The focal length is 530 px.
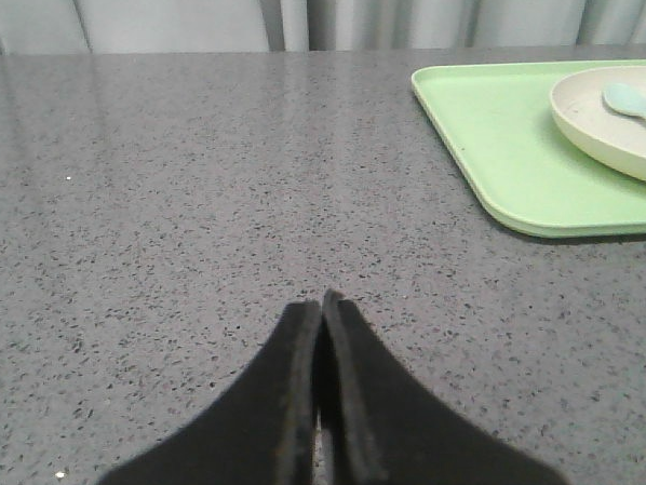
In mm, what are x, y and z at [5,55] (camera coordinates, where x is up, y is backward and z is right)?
(201, -561, -340)

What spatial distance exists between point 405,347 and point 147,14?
0.476 m

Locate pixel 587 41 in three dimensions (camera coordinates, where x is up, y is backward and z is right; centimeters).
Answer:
(23.2, -60.6, 30.5)

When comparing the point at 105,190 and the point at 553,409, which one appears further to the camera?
the point at 105,190

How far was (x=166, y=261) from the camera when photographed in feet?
0.921

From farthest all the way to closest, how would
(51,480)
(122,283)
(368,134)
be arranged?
(368,134)
(122,283)
(51,480)

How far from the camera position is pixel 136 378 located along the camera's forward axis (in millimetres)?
220

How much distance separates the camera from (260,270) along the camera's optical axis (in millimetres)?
275

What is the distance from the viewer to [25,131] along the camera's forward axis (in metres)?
0.413

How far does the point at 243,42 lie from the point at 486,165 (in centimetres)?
33.2

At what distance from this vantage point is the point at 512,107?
17.61 inches

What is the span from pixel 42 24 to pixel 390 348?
1.711ft

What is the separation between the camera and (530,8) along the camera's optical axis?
56.9cm

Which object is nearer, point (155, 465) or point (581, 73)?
point (155, 465)

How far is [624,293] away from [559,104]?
0.197 meters

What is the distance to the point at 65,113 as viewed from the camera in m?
0.441

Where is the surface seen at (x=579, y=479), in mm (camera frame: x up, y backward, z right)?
(-80, -186, 87)

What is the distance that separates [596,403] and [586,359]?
2.3cm

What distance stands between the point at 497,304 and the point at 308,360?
0.614 ft

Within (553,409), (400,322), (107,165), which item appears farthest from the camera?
(107,165)

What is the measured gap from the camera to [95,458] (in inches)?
7.53

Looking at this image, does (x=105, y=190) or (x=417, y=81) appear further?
(x=417, y=81)

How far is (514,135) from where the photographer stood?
0.403 meters
